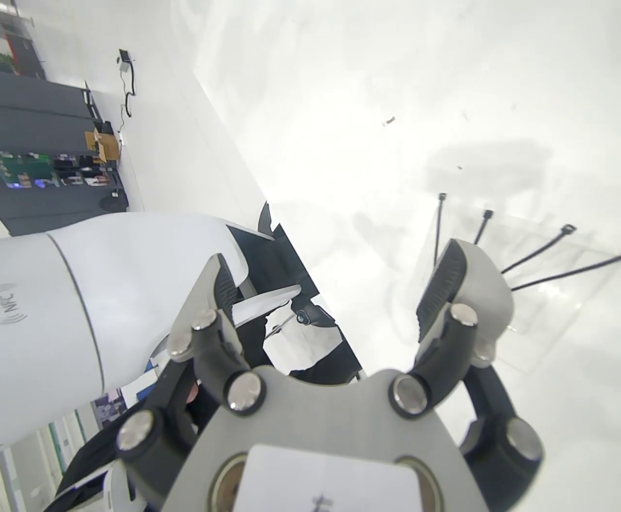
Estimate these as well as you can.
the surface at (100, 342) camera depth (centimeters): 23.9
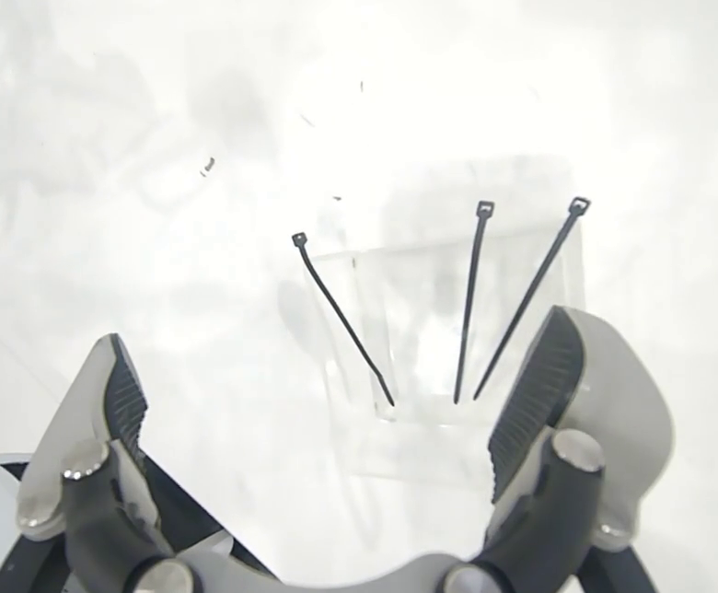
the surface at (241, 178) camera depth (centimeters): 20.8
